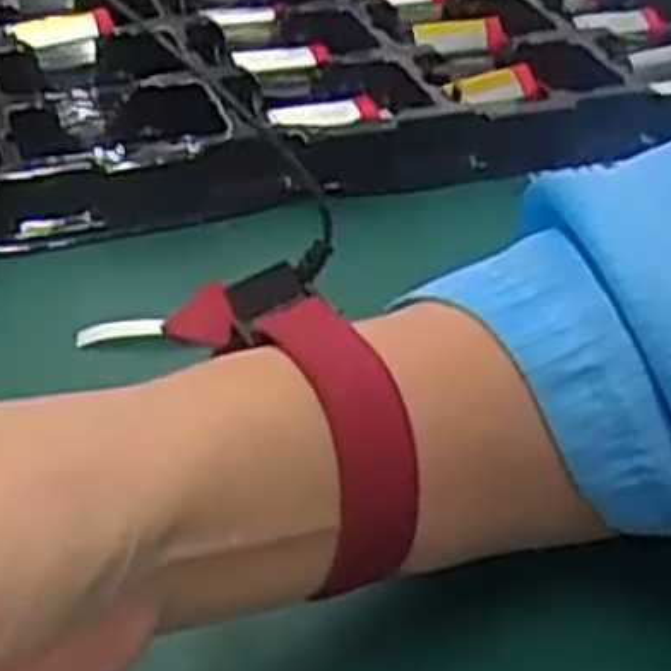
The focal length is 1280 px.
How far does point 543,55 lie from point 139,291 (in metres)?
0.213

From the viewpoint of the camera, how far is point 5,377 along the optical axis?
455 millimetres

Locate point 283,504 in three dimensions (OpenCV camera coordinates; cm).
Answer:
(-1.0, 3.2, 24.9)

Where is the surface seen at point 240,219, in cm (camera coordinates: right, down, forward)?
(-3.5, -4.3, 47.5)

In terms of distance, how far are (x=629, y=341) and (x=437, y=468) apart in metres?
0.052

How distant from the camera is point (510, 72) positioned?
0.545 metres

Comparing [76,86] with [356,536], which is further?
[76,86]

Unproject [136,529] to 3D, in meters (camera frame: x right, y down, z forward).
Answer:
(-0.034, 0.033, 0.223)

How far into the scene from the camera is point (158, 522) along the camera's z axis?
0.228 metres

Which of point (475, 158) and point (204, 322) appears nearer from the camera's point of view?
point (204, 322)

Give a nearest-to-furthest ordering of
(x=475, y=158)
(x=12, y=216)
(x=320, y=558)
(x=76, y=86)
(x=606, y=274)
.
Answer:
(x=320, y=558)
(x=606, y=274)
(x=12, y=216)
(x=475, y=158)
(x=76, y=86)

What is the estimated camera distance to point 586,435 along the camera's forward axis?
287 millimetres

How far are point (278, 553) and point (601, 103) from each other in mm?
306

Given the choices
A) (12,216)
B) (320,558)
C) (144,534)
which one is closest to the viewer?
(144,534)

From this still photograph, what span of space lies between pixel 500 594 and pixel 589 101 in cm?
25.2

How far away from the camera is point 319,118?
52.2 cm

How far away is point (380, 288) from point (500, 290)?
0.208 meters

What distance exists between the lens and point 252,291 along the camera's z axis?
277 millimetres

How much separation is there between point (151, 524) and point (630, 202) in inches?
6.00

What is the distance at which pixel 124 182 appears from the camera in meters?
0.455

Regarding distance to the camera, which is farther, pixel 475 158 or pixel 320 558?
pixel 475 158

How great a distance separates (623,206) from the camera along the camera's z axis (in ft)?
1.036

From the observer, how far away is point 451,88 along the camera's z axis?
0.527m
